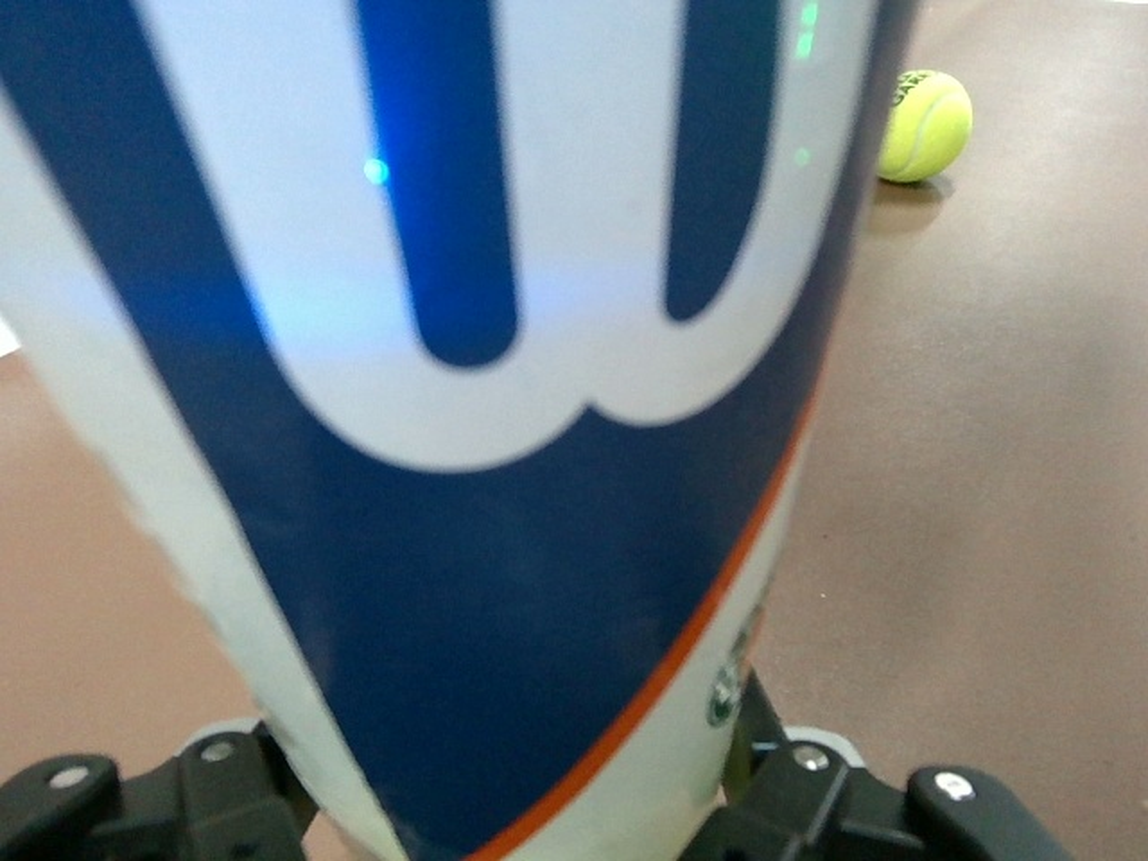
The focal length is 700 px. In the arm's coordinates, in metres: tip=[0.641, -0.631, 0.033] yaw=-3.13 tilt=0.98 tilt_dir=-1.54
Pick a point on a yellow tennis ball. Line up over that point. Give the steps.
Yellow tennis ball: at (930, 121)
Going straight down, the gripper lands at: (546, 766)
Offset right in the image ~ 0.230 m
Offset up in the image ~ 0.357 m
Image right, in the arm's axes = (cos(yaw), sin(yaw)) = (cos(-3.13), sin(-3.13)) = (-1.000, -0.012)
Image up, in the arm's axes = (-sin(yaw), cos(yaw)) = (0.012, -1.000)
Move = offset right * image right + offset up * image up = 0.230 * (-1.000, -0.012) + 0.357 * (0.012, -1.000) = (-0.226, -0.360) m
Target = tip + move = (0.641, -0.631) + (-0.226, -0.360) = (0.415, -0.991) m
Length of the move = sqrt((-0.226)**2 + (-0.360)**2) = 0.425 m
Already lined up (within 0.02 m)? 0.425 >= 0.02, so no
